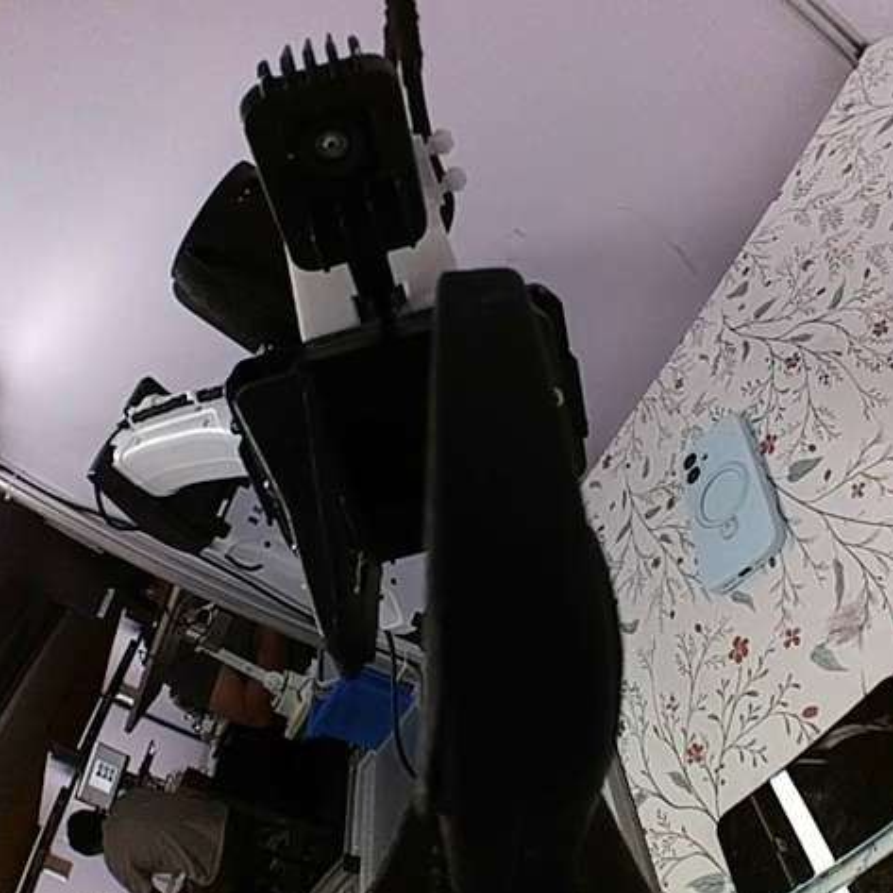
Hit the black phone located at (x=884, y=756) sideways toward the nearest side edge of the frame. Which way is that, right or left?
Right
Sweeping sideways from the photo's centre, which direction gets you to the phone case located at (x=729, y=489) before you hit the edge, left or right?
Right
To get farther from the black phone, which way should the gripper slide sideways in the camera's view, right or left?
Left
